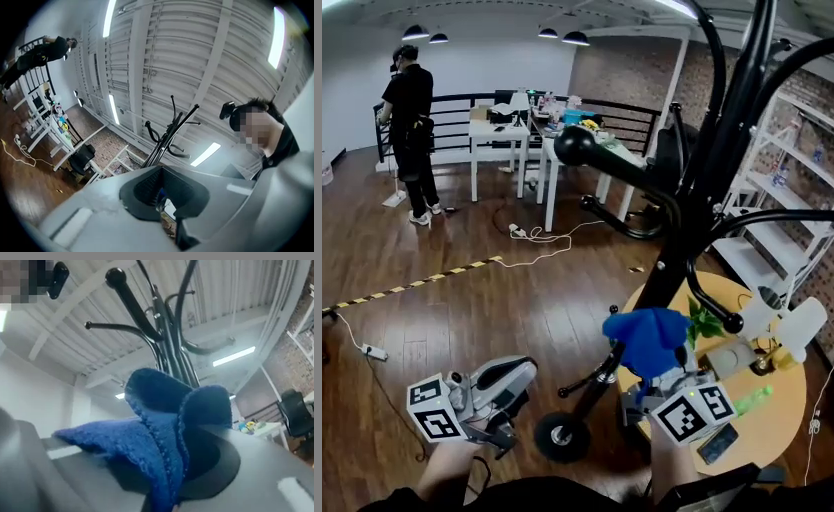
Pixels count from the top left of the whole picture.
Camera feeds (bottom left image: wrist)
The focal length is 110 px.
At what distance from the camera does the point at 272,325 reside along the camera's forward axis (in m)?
1.312

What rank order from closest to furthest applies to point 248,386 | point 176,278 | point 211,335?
point 176,278 < point 211,335 < point 248,386

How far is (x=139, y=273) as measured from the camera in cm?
95.0

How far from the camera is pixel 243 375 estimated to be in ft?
13.789

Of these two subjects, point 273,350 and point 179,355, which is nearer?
point 179,355

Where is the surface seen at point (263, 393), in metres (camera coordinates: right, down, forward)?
(4.270, 0.522, 3.050)

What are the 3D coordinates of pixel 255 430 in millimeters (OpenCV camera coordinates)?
(1696, 917, 1372)

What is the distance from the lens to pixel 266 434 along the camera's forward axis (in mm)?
1074

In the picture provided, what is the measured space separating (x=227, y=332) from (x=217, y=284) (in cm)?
97.7

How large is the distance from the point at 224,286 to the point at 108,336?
2404 millimetres

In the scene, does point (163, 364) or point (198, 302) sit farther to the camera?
point (198, 302)

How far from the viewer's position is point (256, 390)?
352.0cm

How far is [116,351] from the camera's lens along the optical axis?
2.363m

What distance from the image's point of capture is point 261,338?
1812 millimetres

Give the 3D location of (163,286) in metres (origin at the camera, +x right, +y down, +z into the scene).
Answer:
(0.038, -1.458, 1.144)

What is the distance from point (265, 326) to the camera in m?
1.417

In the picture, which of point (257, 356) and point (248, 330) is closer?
point (248, 330)

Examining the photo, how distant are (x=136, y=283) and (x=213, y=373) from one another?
11.209ft

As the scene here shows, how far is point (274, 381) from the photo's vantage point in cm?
219.2

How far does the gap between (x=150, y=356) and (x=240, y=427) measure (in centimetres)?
268.9

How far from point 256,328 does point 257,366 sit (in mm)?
1822

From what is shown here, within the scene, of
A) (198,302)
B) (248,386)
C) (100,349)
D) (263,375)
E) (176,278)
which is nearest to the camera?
(176,278)

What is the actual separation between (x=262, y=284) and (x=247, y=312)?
2.341 feet
